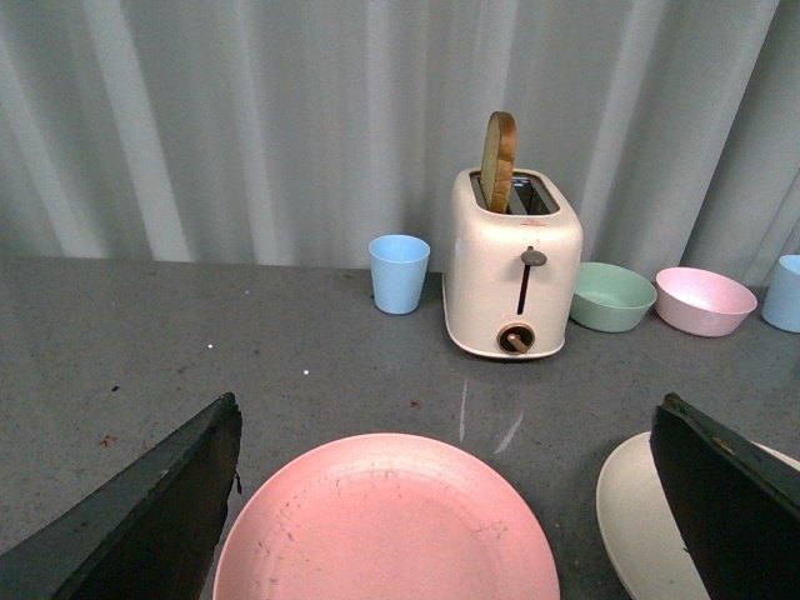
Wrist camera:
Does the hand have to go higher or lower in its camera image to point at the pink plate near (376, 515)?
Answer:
down
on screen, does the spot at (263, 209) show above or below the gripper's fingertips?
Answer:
above
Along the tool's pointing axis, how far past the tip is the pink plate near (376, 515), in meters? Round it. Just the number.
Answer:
0.18
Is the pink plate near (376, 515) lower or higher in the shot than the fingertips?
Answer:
lower
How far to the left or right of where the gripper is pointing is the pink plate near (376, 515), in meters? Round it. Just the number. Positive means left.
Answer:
0.03
